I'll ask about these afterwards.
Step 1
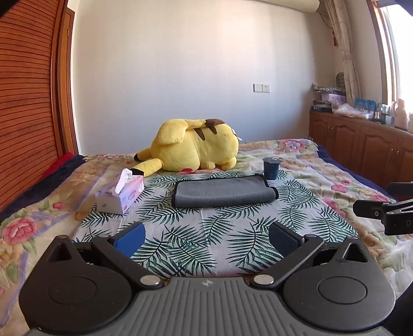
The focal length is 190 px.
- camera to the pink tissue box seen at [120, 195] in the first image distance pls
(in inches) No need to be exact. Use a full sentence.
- Judging by eye, the pink tissue box seen at [120, 195] in the first image is 18 inches from the camera.
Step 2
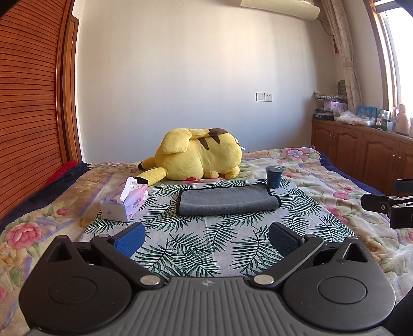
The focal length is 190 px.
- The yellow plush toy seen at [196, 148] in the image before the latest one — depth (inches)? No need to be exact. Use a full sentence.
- The camera depth at the yellow plush toy seen at [196, 148] in the image before the latest one is 32 inches.
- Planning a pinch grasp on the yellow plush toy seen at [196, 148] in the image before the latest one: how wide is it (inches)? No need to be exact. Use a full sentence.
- The physical width of the yellow plush toy seen at [196, 148] in the image before the latest one comes out to 9 inches.
